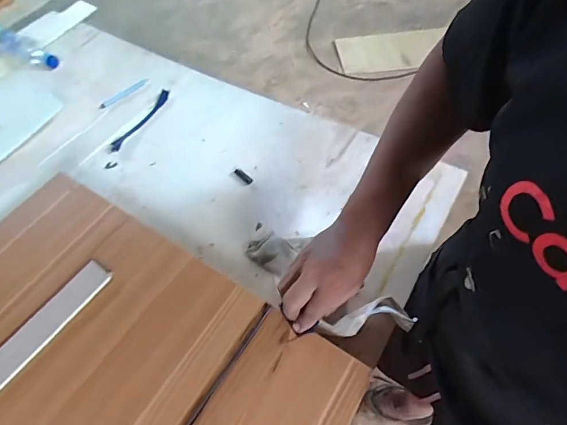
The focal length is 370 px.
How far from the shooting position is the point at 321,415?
1.408 feet

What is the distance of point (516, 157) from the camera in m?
0.244

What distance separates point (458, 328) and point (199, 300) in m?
0.325

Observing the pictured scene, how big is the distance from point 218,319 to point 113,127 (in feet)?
2.047

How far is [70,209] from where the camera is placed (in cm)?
60.7

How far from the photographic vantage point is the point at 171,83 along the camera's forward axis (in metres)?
0.954

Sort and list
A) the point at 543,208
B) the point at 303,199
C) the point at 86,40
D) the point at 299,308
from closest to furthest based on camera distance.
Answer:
the point at 543,208
the point at 299,308
the point at 303,199
the point at 86,40

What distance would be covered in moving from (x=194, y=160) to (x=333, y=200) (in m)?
0.323

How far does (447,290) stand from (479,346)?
7.5 centimetres

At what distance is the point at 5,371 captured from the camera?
0.468m

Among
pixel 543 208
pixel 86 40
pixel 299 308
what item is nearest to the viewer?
pixel 543 208

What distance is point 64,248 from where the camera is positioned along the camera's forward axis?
0.578 m

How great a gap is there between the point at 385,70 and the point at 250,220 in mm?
2229

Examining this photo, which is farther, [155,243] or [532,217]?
[155,243]

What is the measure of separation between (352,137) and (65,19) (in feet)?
3.333

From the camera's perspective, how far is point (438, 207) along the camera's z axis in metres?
0.762

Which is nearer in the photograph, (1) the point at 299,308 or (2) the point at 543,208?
(2) the point at 543,208

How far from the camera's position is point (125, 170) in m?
0.805

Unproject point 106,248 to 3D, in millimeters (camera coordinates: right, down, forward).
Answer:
(-281, 57, 571)

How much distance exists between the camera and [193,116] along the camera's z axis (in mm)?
880

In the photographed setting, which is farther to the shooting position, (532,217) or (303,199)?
(303,199)

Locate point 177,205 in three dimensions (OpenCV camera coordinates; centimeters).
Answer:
(-21.8, -1.5, 74.6)

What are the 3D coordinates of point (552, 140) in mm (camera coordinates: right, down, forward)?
(155, -41, 219)
